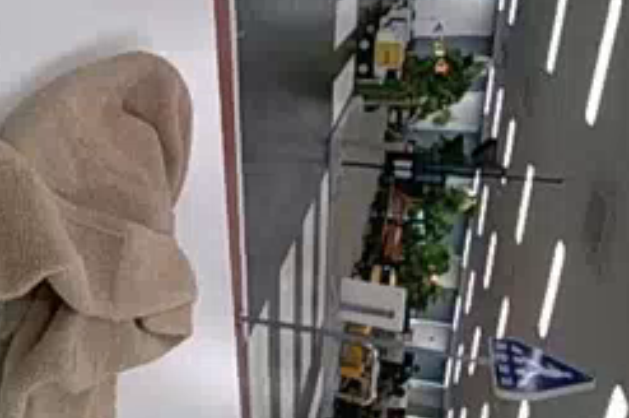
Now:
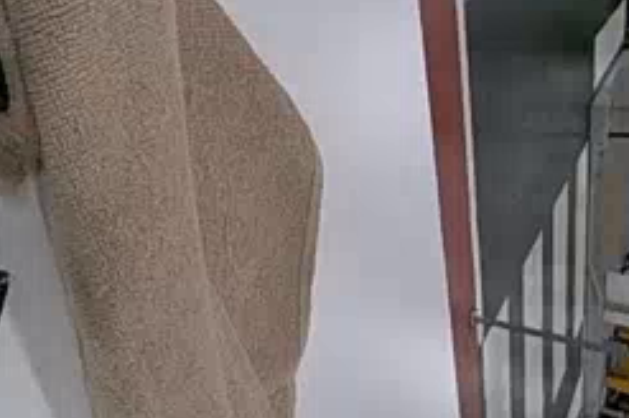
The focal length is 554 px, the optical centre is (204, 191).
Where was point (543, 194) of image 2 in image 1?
[296, 212]
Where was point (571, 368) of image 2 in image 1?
[314, 362]
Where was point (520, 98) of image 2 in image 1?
[279, 127]
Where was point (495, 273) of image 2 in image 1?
[258, 280]
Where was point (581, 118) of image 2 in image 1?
[323, 148]
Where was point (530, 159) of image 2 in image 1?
[286, 180]
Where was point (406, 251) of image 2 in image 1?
[201, 208]
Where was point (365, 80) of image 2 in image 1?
[177, 67]
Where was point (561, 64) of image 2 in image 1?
[308, 102]
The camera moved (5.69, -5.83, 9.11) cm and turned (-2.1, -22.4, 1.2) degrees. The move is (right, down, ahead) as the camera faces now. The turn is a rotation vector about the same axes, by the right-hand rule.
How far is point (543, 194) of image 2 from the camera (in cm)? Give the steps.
Same point in image 1: (296, 212)
Lens distortion: small
Without the rotation = (296, 212) rotated by (2.1, 22.4, -1.2) degrees = (548, 188)
Shift in y = 188 − 194 = -6 px, too small to triangulate
Estimated depth ≈ 445.8 cm
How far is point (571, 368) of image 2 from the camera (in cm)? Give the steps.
Same point in image 1: (314, 362)
Lens distortion: small
Without the rotation = (314, 362) rotated by (2.1, 22.4, -1.2) degrees = (574, 363)
Shift in y = 363 − 368 = -5 px, too small to triangulate
Estimated depth ≈ 610.9 cm
